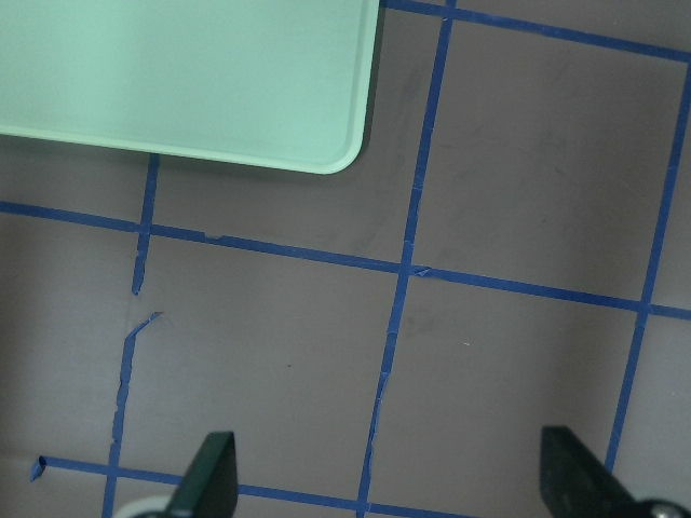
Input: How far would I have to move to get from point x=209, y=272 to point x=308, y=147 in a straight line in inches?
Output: Point x=209, y=272 and point x=308, y=147 sit about 5.8 inches from each other.
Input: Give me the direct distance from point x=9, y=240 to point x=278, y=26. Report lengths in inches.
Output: The 3D distance between point x=9, y=240 and point x=278, y=26 comes to 12.4 inches.
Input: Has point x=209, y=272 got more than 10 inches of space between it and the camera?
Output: Yes
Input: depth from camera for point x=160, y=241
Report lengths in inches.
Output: Point x=160, y=241 appears at a camera distance of 18.3 inches.
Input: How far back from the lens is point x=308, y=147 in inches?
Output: In camera coordinates, point x=308, y=147 has a depth of 18.1 inches.
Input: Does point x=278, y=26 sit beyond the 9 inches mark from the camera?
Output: Yes
